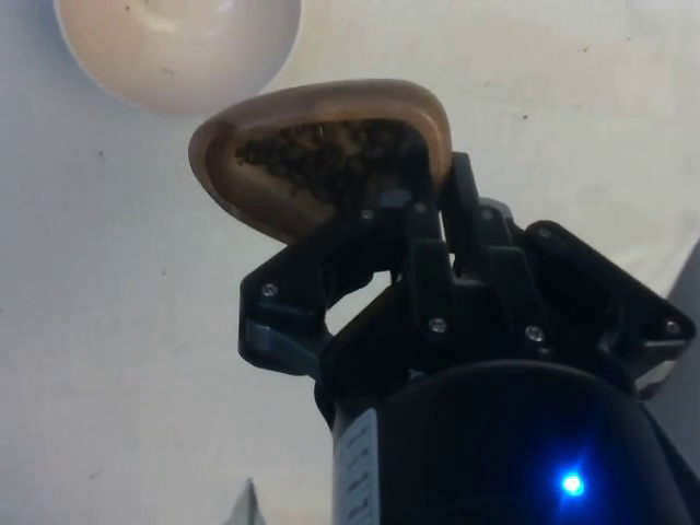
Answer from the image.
1. Less than 22 centimetres between the lens and the surface at (260,65)? Return a boolean.
false
2. camera to the bowl at pixel (178,49) distance pls
Measure in centimetres. No need to be exact. Say it as you would aloud.
thirty-nine centimetres
3. For the log: distance between the bowl at pixel (178,49) and the surface at (282,394)? Measure in centimetres. No need to be exact. Say it as you would aloud.
thirty-five centimetres
